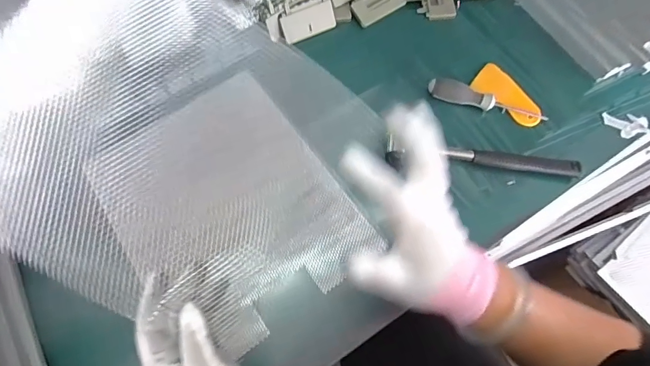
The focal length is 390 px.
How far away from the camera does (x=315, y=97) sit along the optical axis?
57.8 centimetres

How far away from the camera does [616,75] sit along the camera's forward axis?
596 millimetres

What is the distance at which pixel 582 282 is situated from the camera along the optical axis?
0.83 m

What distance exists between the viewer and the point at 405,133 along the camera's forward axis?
0.31m

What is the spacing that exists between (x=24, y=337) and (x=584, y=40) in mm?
805

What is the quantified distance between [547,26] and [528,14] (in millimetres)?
36

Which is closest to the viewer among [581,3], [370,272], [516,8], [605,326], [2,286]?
[370,272]

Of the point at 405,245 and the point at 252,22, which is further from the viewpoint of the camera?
the point at 252,22

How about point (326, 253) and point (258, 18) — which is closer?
point (326, 253)

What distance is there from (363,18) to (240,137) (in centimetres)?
29.8

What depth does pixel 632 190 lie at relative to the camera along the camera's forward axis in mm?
789

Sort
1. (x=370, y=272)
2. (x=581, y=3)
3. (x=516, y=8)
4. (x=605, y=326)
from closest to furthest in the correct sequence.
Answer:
(x=370, y=272) → (x=605, y=326) → (x=581, y=3) → (x=516, y=8)

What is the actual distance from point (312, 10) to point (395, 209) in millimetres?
398

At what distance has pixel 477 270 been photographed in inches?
13.55

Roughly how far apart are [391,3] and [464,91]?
18.9 cm

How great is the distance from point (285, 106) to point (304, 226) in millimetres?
198

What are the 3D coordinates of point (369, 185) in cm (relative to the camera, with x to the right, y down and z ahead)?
(3.2, 0.2, 30.7)

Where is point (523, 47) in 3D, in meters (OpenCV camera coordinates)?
(0.319, -0.223, 0.666)

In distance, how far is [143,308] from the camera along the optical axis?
29.7 centimetres

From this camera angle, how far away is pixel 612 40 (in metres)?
0.55

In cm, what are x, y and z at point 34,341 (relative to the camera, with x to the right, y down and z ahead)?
(-32.9, 17.9, 40.7)

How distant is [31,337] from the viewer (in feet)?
1.34
